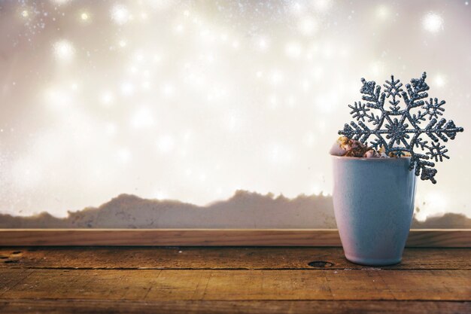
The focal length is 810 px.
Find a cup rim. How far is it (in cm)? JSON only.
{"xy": [371, 158], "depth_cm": 71.0}
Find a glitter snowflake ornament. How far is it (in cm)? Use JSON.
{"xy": [403, 123], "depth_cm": 76.8}
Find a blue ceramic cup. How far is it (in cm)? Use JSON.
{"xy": [373, 207], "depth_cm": 71.4}
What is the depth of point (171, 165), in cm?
82.6
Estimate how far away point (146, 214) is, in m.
0.831
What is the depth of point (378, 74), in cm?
81.2
